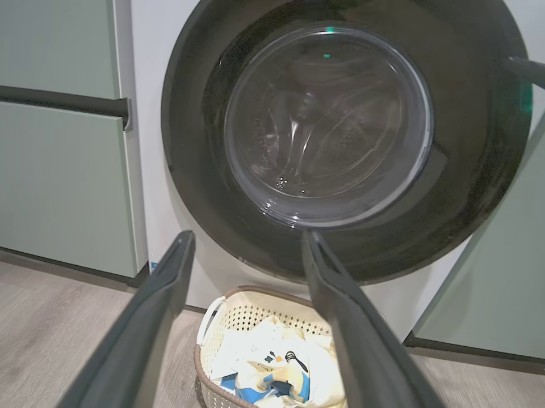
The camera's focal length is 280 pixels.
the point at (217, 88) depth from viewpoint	0.412 m
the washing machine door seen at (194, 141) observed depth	0.438 m
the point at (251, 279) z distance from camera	0.596 m
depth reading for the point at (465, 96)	0.362 m
